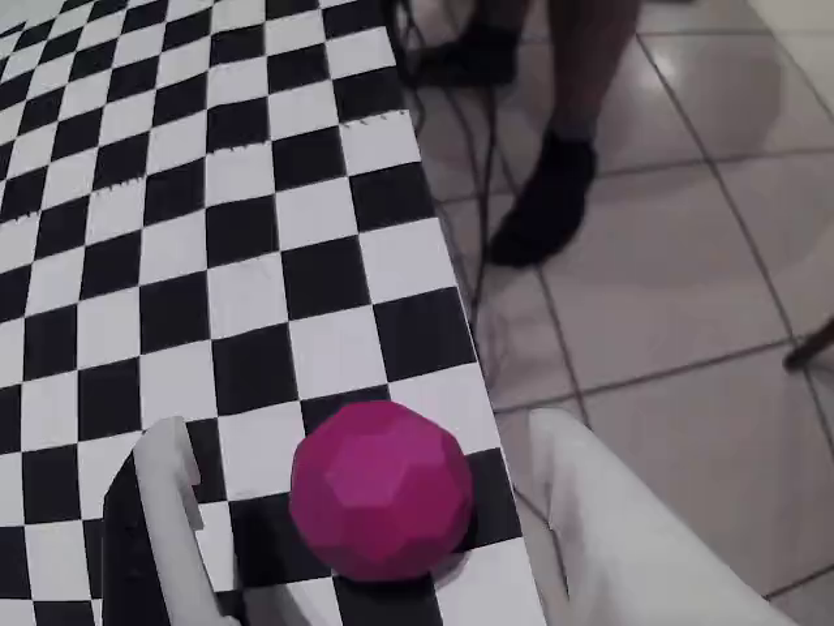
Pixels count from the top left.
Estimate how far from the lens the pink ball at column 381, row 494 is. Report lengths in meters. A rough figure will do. 0.11 meters
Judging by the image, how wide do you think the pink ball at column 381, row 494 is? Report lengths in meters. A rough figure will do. 0.03 meters
